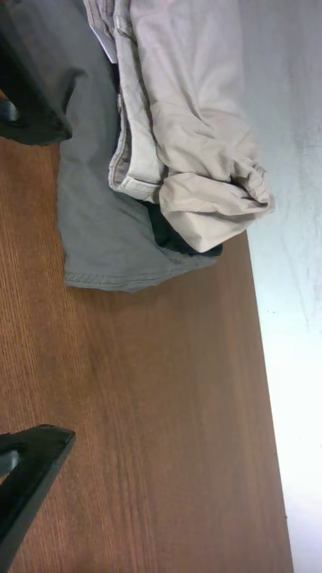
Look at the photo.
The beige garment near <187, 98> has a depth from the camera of 9.5 inches.
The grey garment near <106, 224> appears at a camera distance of 9.6 inches.
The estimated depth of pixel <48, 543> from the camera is 9.2 inches.
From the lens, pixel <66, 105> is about 8.7 inches away.
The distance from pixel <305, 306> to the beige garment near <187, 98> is 17.5 inches.
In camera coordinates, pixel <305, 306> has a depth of 21.6 inches.
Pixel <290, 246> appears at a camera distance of 21.7 inches.
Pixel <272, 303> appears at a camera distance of 23.1 inches.
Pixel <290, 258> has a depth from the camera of 21.8 inches.
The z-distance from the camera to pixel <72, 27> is 8.4 inches.
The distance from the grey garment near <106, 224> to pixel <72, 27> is 5.7 inches.
